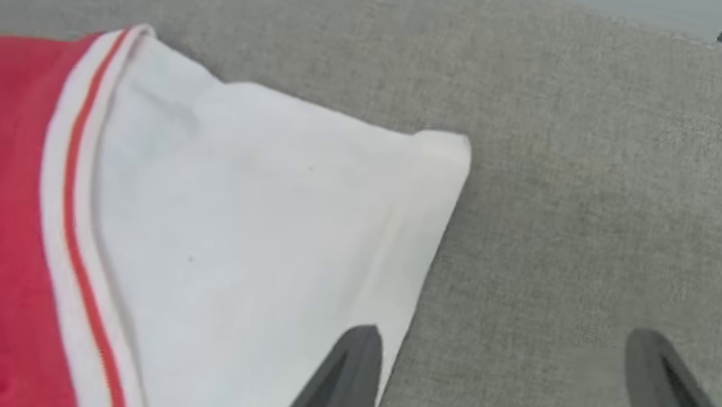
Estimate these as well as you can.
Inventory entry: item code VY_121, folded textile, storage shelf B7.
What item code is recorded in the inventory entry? Item code VY_121
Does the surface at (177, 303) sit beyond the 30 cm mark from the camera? no
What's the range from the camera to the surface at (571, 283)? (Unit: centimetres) 20.0 cm
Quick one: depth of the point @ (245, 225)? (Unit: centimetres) 21.1 cm
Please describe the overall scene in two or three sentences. A red and white piece of fabric lies on a grey, woven-looking surface, extending out of view on the left. Two dark gripper fingers appear at the bottom edge of the photo. A small area of paler grey is visible in the upper right corner.
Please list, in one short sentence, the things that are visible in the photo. A piece of fabric, a grey textured surface and two dark gripper fingers are visible.
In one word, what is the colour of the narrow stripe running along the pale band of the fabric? Red
